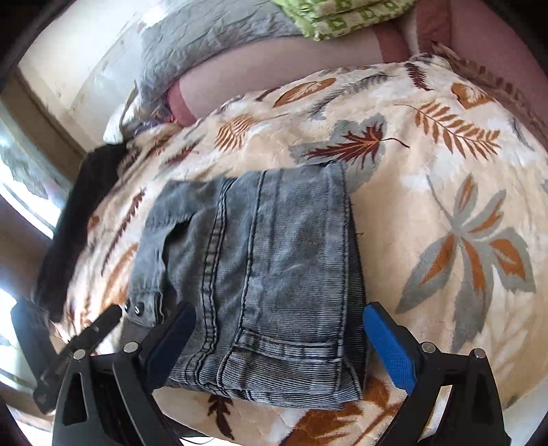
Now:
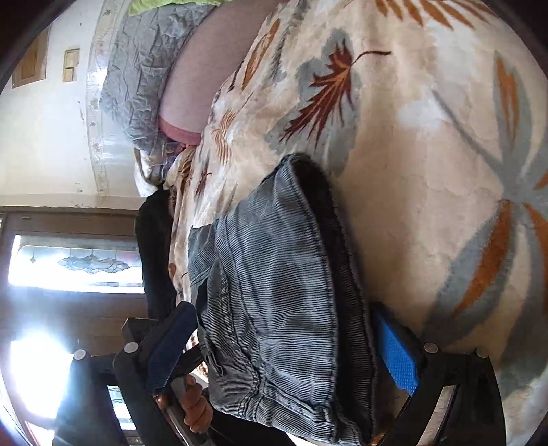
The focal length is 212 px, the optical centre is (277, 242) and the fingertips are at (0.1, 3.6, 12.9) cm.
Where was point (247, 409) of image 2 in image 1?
[202, 367]
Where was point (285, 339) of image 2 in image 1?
[292, 280]
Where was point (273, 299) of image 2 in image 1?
[294, 242]
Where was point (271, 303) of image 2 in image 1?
[289, 245]
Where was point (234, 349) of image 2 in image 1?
[201, 294]
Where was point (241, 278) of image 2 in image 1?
[259, 219]
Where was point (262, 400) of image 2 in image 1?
[234, 353]
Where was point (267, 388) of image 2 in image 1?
[247, 336]
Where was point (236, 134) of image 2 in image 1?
[265, 131]
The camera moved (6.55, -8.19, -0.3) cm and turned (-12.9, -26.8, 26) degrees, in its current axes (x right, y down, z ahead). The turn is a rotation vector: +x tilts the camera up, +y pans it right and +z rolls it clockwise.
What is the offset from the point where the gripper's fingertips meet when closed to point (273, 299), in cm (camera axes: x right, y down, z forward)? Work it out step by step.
In image 1: (294, 242)
Lens distortion: small
Without the rotation = (294, 242) rotated by (12.9, 26.8, -26) degrees = (391, 156)
Parallax in y = 156 - 299 = -143 px
Pixels from centre = 156 - 242 = -86 px
Depth = (focal length · move down - pixels from centre · move ahead) / parallax = (212 · (-8.19) - (-86) · (-0.3)) / (-143) = (-1736.28 - 25.8) / (-143) = -1762.08 / (-143) = 12.3 cm
Right of the camera ≈ -0.3 cm
Down from the camera ≈ 3.5 cm
From the fingertips = (right, down, depth) - fingertips = (-0.3, 3.5, 12.3) - (0.1, 3.6, 12.9) = (-0.4, -0.1, -0.6) cm
Is that point where the fingertips would close? yes
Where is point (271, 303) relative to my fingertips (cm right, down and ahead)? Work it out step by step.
In image 1: (289, 245)
Lens distortion: small
Without the rotation = (289, 245) rotated by (12.9, 26.8, -26) degrees = (386, 162)
Parallax in y = 162 - 303 = -141 px
Pixels from centre = 162 - 242 = -80 px
Depth = (focal length · move down - pixels from centre · move ahead) / parallax = (212 · (-8.19) - (-80) · (-0.3)) / (-141) = (-1736.28 - 24) / (-141) = -1760.28 / (-141) = 12.5 cm
Right of the camera = (x - centre x) · depth / focal length = (271 - 277) · 12.5 / 212 = -0.4 cm
Down from the camera = (y - centre y) · depth / focal length = (303 - 242) · 12.5 / 212 = 3.6 cm
From the fingertips = (right, down, depth) - fingertips = (-0.4, 3.6, 12.5) - (0.1, 3.6, 12.9) = (-0.5, 0.0, -0.4) cm
Is that point where the fingertips would close? yes
